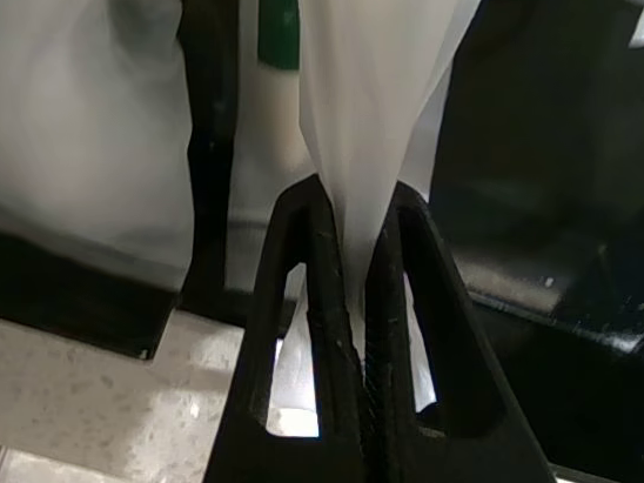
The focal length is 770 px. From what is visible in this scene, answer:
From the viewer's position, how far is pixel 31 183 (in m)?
0.131

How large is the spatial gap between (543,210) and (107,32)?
100 millimetres

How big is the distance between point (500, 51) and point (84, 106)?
0.078 meters

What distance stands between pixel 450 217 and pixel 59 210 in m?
0.085

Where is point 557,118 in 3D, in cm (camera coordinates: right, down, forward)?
(4.7, -2.5, 15.6)

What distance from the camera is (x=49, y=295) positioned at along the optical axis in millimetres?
137

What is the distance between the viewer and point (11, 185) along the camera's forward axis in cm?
13.3

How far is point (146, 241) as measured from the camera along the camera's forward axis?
0.140m

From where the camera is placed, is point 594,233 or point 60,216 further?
point 594,233

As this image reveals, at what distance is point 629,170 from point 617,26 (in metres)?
0.033

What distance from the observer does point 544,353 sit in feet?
0.602

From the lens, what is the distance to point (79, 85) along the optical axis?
0.123m

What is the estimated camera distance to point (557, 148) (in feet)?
0.526

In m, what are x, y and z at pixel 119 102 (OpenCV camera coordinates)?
(-0.034, -0.024, 0.127)

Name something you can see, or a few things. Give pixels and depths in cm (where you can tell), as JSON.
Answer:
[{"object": "green band", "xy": [275, 18]}, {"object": "drawer", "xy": [589, 300], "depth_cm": 18.5}]

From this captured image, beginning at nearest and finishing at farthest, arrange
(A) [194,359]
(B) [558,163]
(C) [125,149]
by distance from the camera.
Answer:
(C) [125,149]
(B) [558,163]
(A) [194,359]

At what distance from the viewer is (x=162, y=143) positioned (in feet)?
0.435

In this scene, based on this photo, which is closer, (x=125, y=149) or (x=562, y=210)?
(x=125, y=149)
